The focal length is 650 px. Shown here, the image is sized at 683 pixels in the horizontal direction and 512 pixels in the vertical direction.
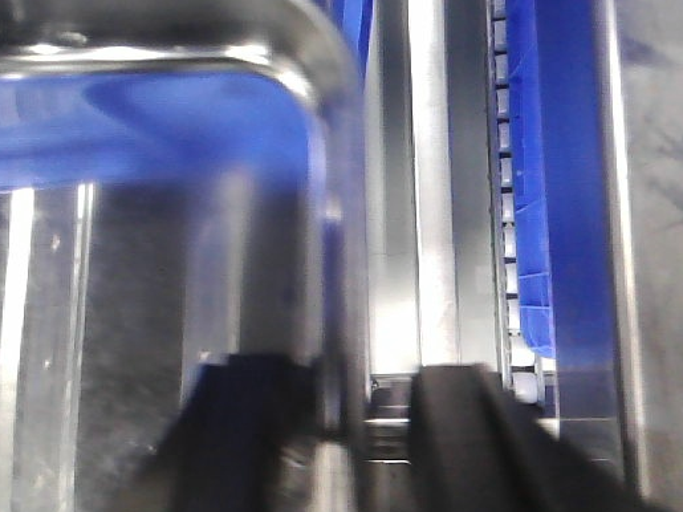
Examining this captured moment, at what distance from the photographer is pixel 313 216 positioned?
135mm

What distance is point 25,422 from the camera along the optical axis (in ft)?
0.590

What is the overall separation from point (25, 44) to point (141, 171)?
0.132 feet

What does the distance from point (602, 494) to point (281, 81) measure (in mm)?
87

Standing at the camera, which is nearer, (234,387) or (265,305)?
(234,387)

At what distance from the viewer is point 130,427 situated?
168 millimetres

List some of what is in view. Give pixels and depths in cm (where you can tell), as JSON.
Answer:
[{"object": "metal track", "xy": [425, 199]}, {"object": "silver tray", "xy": [101, 334], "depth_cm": 16.7}]

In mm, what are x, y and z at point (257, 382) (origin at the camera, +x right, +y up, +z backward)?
(-13, -20, -102)

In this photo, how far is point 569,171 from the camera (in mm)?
139

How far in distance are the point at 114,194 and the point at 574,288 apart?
0.110 metres

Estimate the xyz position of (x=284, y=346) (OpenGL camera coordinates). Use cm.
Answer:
(-1.2, -2.0, -14.2)

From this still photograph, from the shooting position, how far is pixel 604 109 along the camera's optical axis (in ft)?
0.418

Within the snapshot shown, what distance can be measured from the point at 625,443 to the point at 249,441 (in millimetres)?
69

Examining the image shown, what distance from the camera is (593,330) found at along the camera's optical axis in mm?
130

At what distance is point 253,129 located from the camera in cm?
13.9

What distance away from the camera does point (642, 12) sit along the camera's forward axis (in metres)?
0.125

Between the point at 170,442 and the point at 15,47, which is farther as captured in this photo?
the point at 15,47

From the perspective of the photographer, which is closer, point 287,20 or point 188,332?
point 287,20
